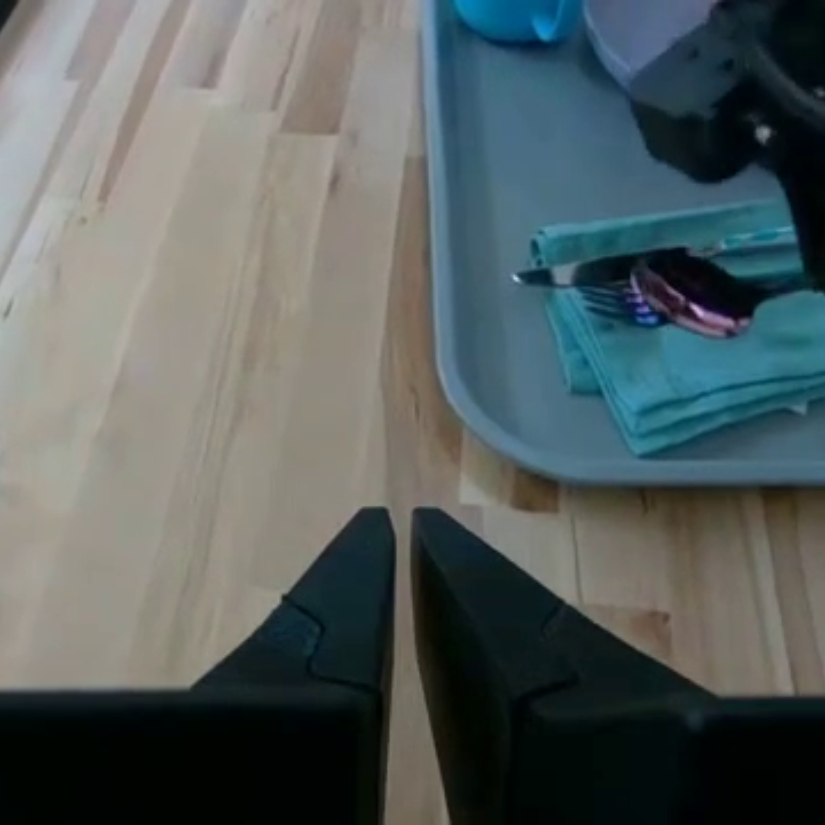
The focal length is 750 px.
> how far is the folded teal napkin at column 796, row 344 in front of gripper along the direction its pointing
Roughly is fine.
25 centimetres
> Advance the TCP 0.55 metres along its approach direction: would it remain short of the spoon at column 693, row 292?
Nope
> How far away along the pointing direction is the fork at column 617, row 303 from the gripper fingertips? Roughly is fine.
27 centimetres
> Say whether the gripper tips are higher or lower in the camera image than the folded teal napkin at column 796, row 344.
Lower
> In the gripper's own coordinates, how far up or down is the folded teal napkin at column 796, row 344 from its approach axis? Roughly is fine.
Down: 3 centimetres
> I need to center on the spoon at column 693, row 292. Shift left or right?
Right
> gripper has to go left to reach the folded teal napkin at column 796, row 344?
Nope
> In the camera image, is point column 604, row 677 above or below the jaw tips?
Below
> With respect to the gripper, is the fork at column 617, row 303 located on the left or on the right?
Right
